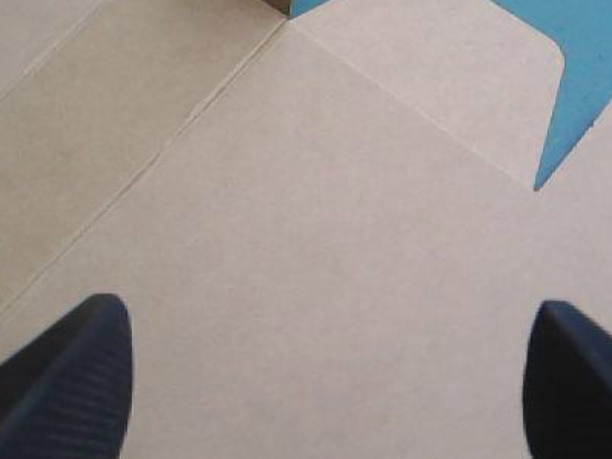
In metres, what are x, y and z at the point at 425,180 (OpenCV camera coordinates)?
(0.070, -0.029, 0.441)

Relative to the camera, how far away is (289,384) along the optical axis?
40.0 cm

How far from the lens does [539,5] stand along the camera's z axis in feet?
1.593

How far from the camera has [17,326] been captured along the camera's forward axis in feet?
1.332

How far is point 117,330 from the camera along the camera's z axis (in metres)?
0.114

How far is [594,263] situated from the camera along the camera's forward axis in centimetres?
42.6

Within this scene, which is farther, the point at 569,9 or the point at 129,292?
the point at 569,9

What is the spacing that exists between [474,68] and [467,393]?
198 millimetres

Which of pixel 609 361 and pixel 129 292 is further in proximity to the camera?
pixel 129 292

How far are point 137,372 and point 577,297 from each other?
0.238 metres

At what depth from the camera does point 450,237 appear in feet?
1.407

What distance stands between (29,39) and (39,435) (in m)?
0.425

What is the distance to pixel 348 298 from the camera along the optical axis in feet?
1.363

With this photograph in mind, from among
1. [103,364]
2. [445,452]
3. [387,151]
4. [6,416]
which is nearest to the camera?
[6,416]

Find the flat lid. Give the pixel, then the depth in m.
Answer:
(339, 204), 0.434 m

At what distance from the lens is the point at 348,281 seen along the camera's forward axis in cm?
41.9

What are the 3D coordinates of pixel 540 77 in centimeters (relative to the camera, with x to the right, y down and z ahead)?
(14.7, -9.5, 46.7)

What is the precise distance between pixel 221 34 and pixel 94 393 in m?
0.392
